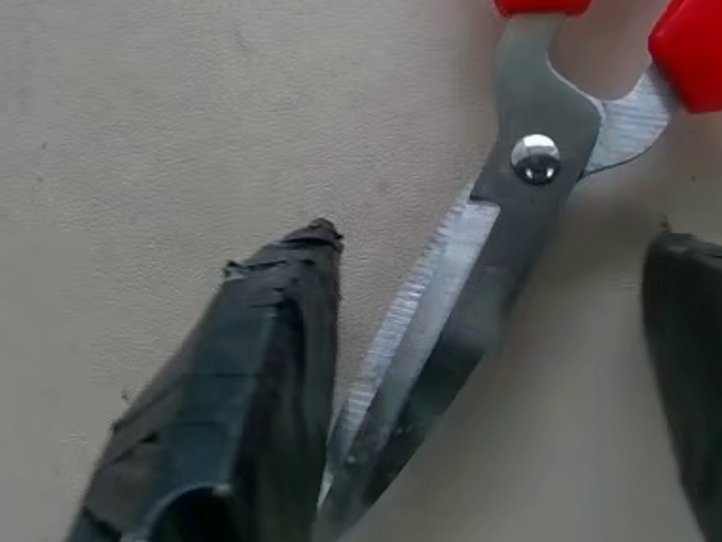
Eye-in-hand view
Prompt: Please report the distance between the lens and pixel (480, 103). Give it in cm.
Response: 10.4 cm or so.

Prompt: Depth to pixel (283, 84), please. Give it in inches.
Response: That's 4.4 in.

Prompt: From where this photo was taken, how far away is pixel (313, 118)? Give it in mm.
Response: Depth: 110 mm.

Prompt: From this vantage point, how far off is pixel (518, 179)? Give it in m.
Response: Estimated at 0.092 m.

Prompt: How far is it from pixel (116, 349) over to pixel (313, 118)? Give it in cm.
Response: approx 4.6 cm

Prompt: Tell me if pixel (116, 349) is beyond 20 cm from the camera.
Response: no

